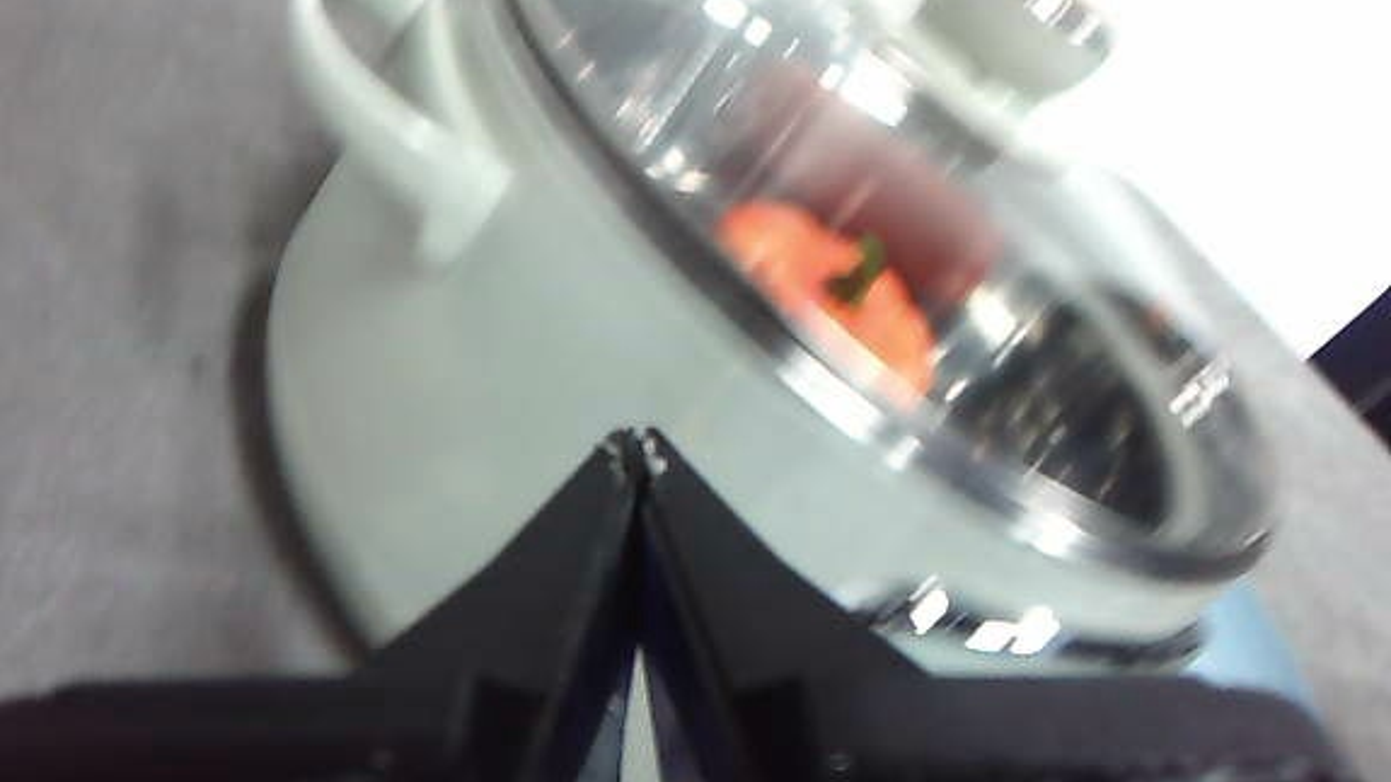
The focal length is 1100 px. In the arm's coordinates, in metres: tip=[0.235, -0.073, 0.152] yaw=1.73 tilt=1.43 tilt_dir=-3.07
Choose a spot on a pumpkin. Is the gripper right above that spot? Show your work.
Pumpkin: at (833, 279)
Going straight down, the gripper lands: below the picture
Error right in the picture ≈ 0.090 m
Error up in the picture ≈ 0.169 m
Picture right, in the arm's axes = (cos(yaw), sin(yaw)) = (cos(1.73), sin(1.73)) = (-0.159, 0.987)
Picture up, in the arm's axes = (-sin(yaw), cos(yaw)) = (-0.987, -0.159)
Move = error right * picture right + error up * picture up = 0.090 * (-0.159, 0.987) + 0.169 * (-0.987, -0.159) = (-0.181, 0.062) m
New position = tip + move = (0.235, -0.073) + (-0.181, 0.062) = (0.054, -0.011) m
Distance to move = sqrt((-0.181)^2 + 0.062^2) = 0.191 m
Lined up (within 0.02 m)? 0.191 >= 0.02, so no
